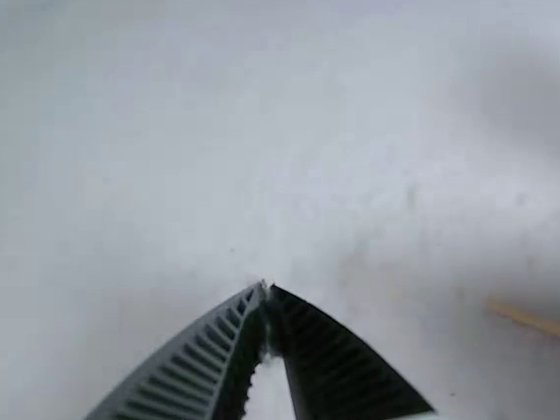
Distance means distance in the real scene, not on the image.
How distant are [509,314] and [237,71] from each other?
23.4 centimetres

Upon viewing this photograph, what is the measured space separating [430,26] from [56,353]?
0.31m

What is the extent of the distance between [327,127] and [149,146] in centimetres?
11.6

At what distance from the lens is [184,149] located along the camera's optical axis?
0.28 metres

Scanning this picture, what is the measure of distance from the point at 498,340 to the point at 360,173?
0.359ft

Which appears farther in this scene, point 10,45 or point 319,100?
point 10,45

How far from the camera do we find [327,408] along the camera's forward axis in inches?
3.39

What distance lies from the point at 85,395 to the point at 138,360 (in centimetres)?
2.7

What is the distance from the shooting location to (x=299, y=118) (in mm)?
283

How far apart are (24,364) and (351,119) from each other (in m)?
0.22

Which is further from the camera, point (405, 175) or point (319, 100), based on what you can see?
point (319, 100)

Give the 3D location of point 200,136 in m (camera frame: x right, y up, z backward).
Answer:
(-0.051, 0.048, -0.289)

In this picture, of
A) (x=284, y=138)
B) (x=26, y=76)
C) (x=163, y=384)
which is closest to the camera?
(x=163, y=384)

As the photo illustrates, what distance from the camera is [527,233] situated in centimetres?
21.3

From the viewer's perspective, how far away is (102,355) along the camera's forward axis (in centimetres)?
21.5

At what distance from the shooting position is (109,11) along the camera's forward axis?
398 mm

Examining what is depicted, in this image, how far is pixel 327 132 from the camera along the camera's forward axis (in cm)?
27.2

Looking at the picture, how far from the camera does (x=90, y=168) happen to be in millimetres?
288

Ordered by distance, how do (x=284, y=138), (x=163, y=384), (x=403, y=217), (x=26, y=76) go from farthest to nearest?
(x=26, y=76) → (x=284, y=138) → (x=403, y=217) → (x=163, y=384)

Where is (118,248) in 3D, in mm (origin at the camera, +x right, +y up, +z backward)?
(-89, -21, -249)

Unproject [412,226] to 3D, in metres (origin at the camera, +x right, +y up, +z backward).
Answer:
(0.068, -0.009, -0.225)

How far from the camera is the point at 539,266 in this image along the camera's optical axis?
20.3 centimetres

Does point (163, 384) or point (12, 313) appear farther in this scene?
point (12, 313)
